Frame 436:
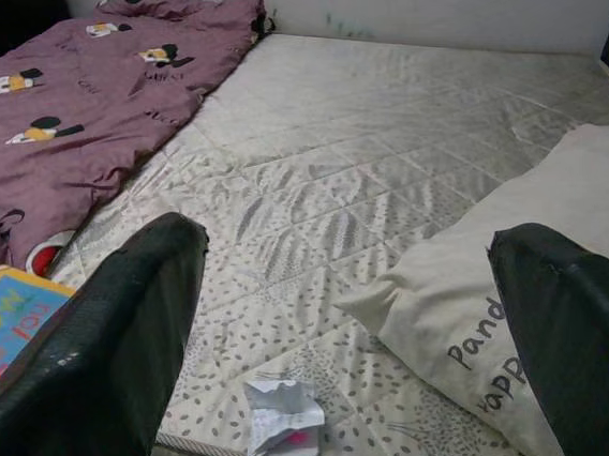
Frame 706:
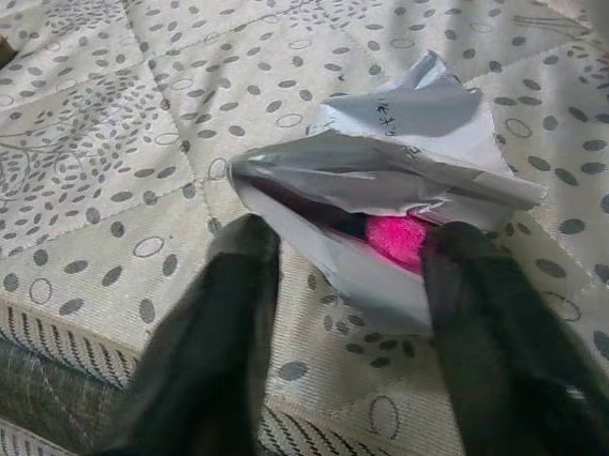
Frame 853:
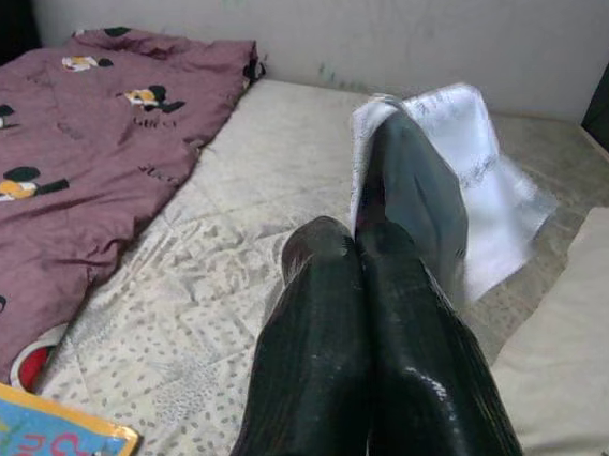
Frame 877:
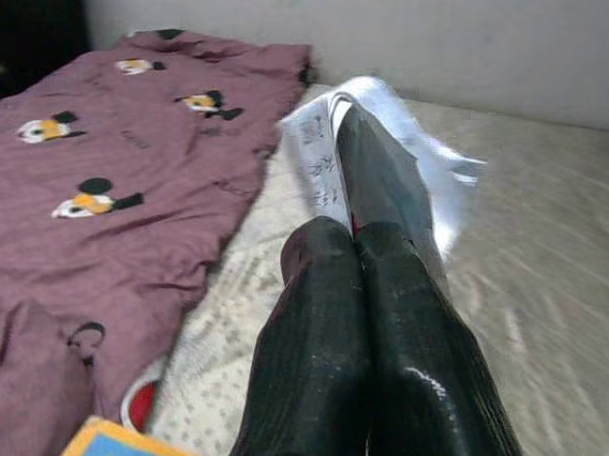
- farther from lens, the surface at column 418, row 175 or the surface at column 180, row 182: The surface at column 180, row 182
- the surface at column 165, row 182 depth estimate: 32.1 inches
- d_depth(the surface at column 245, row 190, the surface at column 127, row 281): 9.1 inches
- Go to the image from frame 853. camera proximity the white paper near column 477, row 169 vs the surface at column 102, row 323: The white paper near column 477, row 169
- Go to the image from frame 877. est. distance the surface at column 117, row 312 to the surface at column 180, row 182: 12.9 inches
